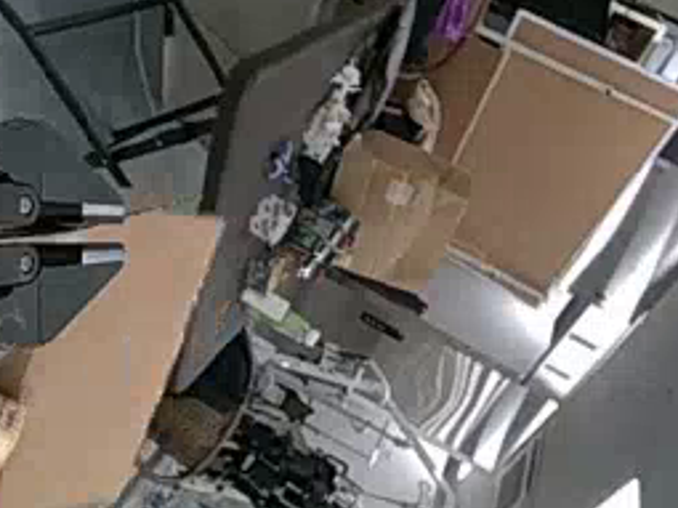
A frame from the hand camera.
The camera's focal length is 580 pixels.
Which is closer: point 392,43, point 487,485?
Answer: point 392,43
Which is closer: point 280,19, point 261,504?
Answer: point 280,19
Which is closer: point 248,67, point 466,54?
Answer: point 248,67
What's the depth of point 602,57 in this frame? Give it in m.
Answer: 2.62 metres
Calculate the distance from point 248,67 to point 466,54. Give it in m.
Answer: 2.32 metres
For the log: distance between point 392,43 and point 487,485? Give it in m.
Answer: 5.37 metres
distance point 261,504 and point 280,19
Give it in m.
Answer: 2.46 metres
